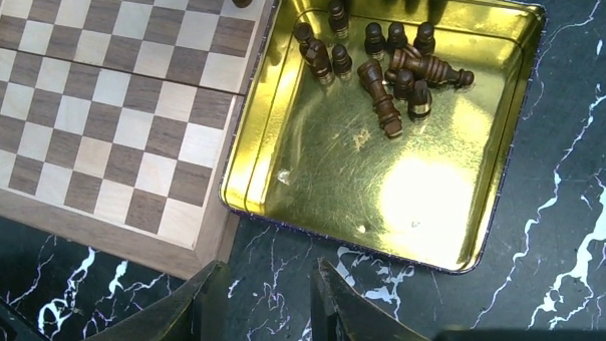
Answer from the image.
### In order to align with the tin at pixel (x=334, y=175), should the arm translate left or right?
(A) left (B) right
B

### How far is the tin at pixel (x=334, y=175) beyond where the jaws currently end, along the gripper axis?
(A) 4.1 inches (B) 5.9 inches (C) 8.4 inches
B

